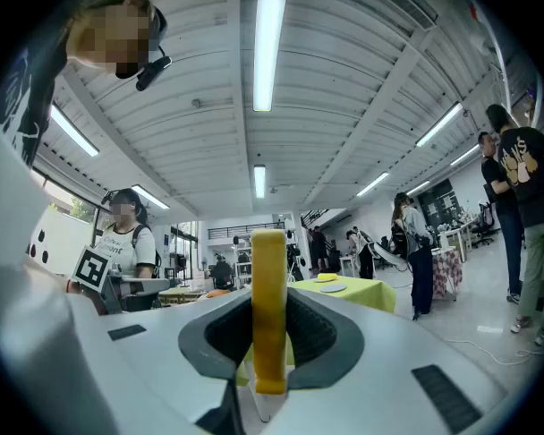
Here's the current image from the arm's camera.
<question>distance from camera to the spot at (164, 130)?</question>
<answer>The spot at (164, 130) sits about 5.1 ft away.</answer>
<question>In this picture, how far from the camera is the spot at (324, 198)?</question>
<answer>The spot at (324, 198) sits about 15.3 ft away.</answer>
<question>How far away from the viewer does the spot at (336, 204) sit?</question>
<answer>Approximately 16.1 ft.</answer>
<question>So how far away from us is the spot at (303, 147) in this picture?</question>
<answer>Estimated at 7.9 ft.</answer>
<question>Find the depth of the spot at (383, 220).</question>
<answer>Around 13.5 ft.</answer>
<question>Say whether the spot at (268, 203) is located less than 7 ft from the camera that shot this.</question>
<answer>no</answer>
